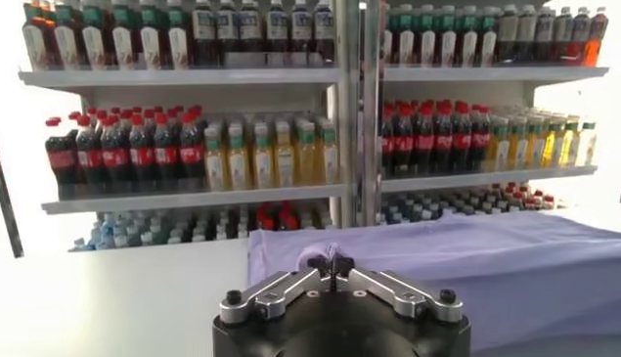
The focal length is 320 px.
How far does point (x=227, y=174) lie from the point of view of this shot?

Point (x=227, y=174) sits about 1.004 m away.

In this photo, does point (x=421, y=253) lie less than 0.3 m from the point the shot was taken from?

No.

